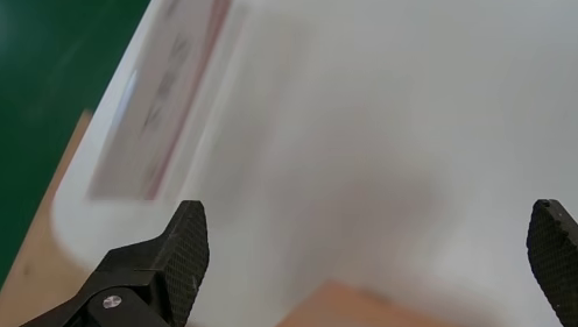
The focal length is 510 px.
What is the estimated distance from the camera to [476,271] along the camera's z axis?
1.286 feet

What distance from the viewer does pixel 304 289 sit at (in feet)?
1.319

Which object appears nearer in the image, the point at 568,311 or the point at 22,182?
the point at 568,311

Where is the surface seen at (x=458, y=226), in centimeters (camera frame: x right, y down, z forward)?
(13.6, 5.0, 39.4)

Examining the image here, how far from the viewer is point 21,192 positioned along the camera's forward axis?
1.491 feet

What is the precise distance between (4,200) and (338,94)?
304 mm

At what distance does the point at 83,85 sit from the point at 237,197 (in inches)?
6.67

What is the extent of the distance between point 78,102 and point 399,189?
0.282 m

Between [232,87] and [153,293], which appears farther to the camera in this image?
[232,87]

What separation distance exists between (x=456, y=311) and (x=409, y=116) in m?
0.161

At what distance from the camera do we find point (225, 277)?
1.349ft

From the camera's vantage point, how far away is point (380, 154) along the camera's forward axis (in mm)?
400

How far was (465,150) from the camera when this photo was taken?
394mm

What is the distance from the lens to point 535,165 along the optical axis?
0.389m

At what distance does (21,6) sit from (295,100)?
0.255 m

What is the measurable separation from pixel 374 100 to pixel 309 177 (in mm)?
80

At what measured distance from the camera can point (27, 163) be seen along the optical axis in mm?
456

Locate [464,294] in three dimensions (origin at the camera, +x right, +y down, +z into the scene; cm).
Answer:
(14.1, 10.6, 39.3)

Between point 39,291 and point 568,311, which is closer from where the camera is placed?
point 568,311

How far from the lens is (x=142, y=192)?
40.1 centimetres

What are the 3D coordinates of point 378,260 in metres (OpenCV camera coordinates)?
(0.072, 0.078, 0.399)
